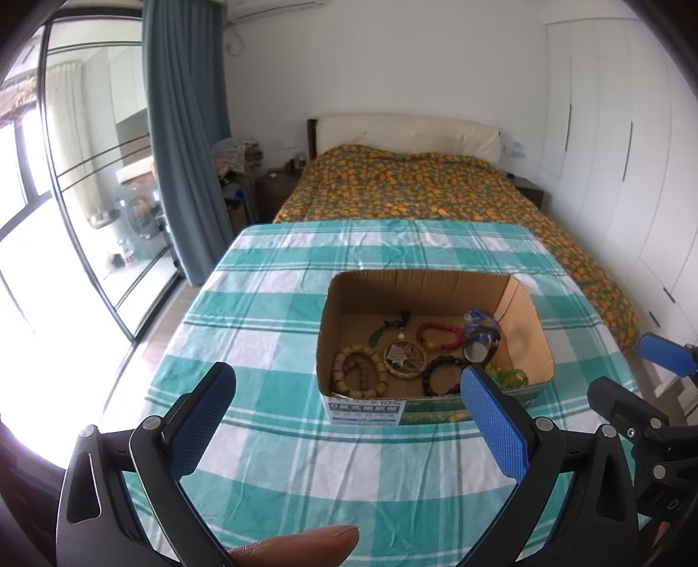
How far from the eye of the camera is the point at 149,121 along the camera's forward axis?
105.1 centimetres

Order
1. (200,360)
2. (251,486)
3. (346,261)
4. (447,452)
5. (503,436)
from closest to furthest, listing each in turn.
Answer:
(503,436) → (251,486) → (447,452) → (200,360) → (346,261)

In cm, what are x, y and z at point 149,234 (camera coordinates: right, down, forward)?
(-177.5, -49.0, 192.7)

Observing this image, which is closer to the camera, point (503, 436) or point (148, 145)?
point (503, 436)

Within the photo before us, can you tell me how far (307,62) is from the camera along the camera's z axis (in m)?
1.712

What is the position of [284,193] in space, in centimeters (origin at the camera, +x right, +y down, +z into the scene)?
(-56.3, -87.1, 230.4)

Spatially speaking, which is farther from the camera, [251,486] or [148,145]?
[148,145]

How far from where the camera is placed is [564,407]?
27.6 cm

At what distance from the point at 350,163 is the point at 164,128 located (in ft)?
4.496

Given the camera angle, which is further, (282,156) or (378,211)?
(282,156)

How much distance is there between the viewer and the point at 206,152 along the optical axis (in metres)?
1.497

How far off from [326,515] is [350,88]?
2.584m

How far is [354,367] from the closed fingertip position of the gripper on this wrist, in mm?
250

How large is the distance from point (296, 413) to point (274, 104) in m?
2.538

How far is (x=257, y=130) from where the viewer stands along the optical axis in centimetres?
212.6

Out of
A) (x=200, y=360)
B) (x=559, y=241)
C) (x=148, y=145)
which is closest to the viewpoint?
(x=200, y=360)

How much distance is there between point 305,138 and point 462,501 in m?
2.599

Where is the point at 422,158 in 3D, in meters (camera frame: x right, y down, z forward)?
(0.614, -1.063, 1.953)

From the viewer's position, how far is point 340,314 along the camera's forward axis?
1.442 feet

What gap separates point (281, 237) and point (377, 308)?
380 millimetres

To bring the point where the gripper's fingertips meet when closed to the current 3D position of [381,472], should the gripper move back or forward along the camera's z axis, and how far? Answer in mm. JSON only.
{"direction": "forward", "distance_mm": 127}

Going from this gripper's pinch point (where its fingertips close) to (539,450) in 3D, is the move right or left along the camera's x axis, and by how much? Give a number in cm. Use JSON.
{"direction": "right", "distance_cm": 5.5}

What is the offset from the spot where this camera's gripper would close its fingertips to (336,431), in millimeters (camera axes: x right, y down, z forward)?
(-13, 143, 172)

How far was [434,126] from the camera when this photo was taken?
1907 mm

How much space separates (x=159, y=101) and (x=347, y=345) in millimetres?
1775

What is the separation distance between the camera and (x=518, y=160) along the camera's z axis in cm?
211.4

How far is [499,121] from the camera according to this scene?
1.899m
